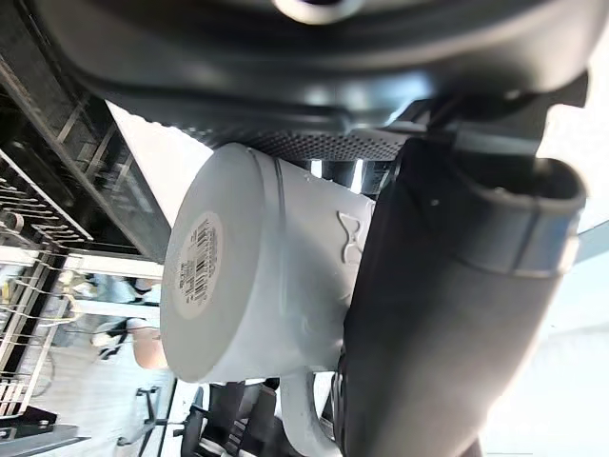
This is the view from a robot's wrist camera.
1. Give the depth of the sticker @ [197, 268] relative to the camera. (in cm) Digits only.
8.0
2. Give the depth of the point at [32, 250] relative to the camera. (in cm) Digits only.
54.0
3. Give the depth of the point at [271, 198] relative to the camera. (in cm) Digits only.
6.6
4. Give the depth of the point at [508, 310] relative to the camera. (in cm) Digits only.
5.2
